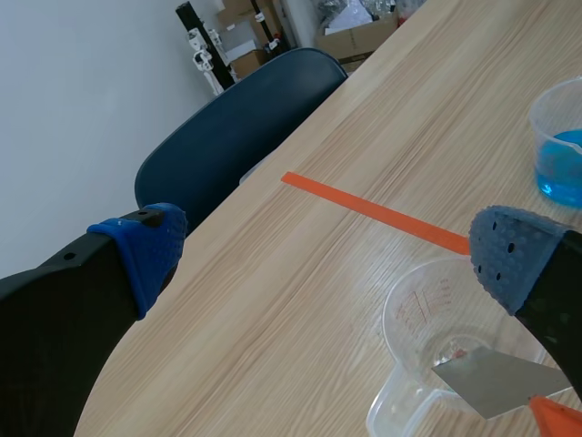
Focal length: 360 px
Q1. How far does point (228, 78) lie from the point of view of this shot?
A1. about 180.2 cm

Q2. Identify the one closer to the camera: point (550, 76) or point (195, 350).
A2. point (195, 350)

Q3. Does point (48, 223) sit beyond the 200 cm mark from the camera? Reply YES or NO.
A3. NO

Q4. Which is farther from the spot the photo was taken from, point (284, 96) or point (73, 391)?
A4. point (284, 96)

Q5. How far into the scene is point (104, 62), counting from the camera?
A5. about 120.9 cm

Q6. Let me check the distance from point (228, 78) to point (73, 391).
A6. about 191.6 cm

